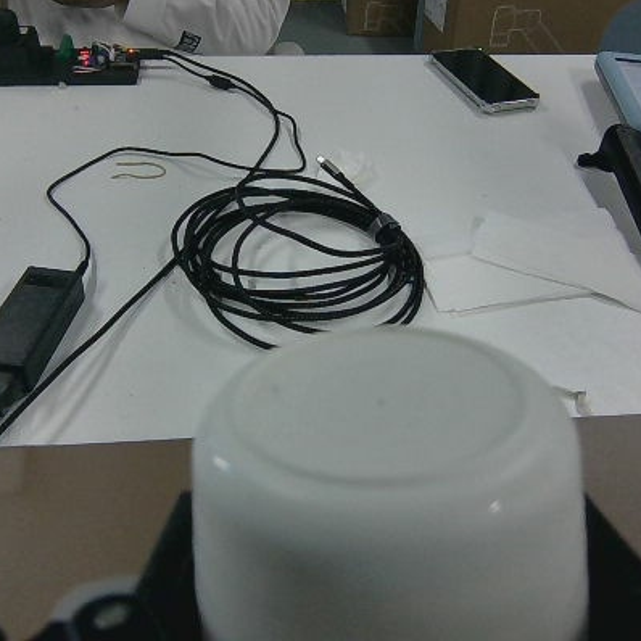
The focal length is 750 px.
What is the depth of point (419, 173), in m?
0.797
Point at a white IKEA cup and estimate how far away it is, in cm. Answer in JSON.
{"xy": [385, 464], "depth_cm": 10.2}
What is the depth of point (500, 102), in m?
0.904
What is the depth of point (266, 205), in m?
0.721
